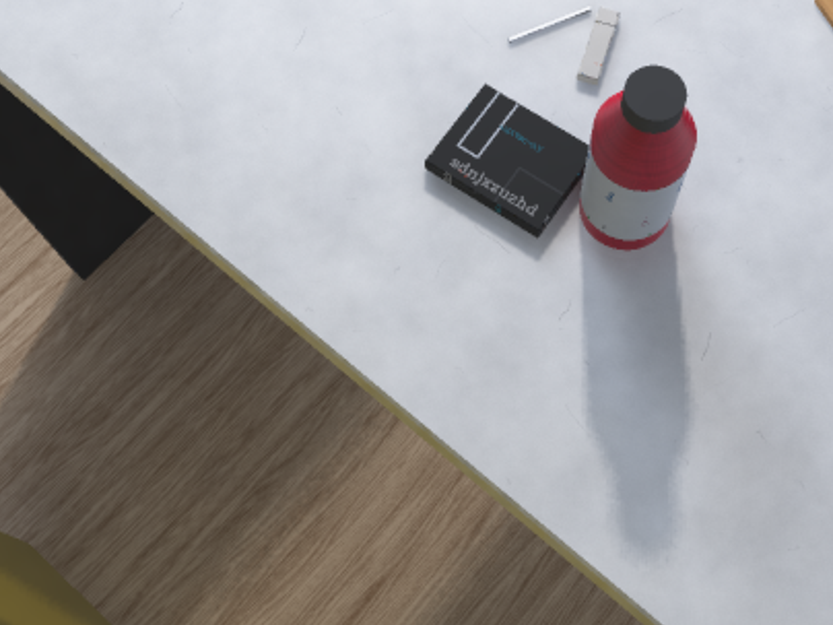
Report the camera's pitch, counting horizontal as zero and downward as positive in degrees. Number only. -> 71
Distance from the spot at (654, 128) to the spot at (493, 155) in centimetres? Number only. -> 14.2
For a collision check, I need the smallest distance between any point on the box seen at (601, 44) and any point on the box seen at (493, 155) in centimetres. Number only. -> 3.8
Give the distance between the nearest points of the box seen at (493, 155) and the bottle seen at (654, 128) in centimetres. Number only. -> 0.4
